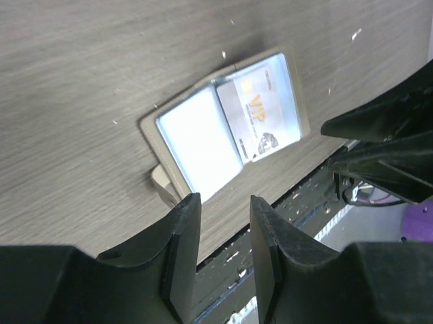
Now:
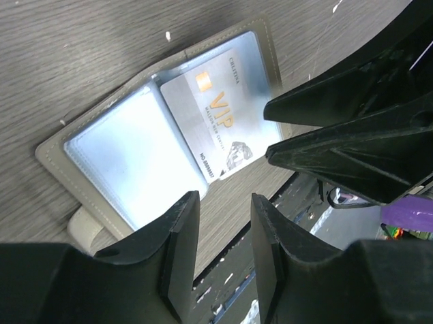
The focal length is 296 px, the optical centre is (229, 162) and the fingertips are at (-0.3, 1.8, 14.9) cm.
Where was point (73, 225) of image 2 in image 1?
[153, 176]
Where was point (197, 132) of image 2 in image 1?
[239, 122]
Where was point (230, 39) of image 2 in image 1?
[266, 58]
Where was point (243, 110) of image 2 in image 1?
[273, 109]
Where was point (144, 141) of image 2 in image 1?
[203, 124]
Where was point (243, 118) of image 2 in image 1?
[272, 115]
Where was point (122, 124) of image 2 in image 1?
[190, 111]
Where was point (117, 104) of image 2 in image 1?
[189, 97]
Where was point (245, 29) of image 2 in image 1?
[278, 51]
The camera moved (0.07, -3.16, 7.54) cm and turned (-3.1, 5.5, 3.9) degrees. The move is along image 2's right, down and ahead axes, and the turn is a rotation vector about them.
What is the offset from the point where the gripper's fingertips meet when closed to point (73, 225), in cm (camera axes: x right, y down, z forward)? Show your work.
In image 1: (153, 176)
Lens distortion: small
Corrected for the turn = (153, 176) rotated by (3.1, -5.5, -3.9) degrees = (123, 166)
Disparity in y = 166 - 225 = -59 px
Pixels from centre = 166 - 162 = 4 px
Depth = (focal length * move down - pixels from centre * move ahead) / disparity = (296 * (-3.16) - 4 * 7.54) / (-59) = (-935.36 - 30.16) / (-59) = -965.52 / (-59) = 16.4 cm
Right of the camera = (x - centre x) * depth / focal length = (73 - 229) * 16.4 / 296 = -8.6 cm
Down from the camera = (y - centre y) * depth / focal length = (225 - 162) * 16.4 / 296 = 3.5 cm
From the fingertips = (right, down, depth) - fingertips = (-8.6, 3.5, 16.4) - (-0.3, 1.8, 14.9) = (-8.3, 1.7, 1.5) cm
Would the fingertips close on that exact spot? no
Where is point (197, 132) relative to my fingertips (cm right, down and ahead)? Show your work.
In image 1: (239, 122)
Lens distortion: small
Corrected for the turn = (239, 122) rotated by (3.1, -5.5, -3.9) degrees = (207, 106)
Disparity in y = 106 - 132 = -26 px
Pixels from centre = 106 - 162 = -56 px
Depth = (focal length * move down - pixels from centre * move ahead) / disparity = (296 * (-3.16) - (-56) * 7.54) / (-26) = (-935.36 - (-422.24)) / (-26) = -513.12 / (-26) = 19.7 cm
Right of the camera = (x - centre x) * depth / focal length = (197 - 229) * 19.7 / 296 = -2.1 cm
Down from the camera = (y - centre y) * depth / focal length = (132 - 162) * 19.7 / 296 = -2.0 cm
From the fingertips = (right, down, depth) - fingertips = (-2.1, -2.0, 19.7) - (-0.3, 1.8, 14.9) = (-1.8, -3.8, 4.8) cm
Would the fingertips close on that exact spot? no
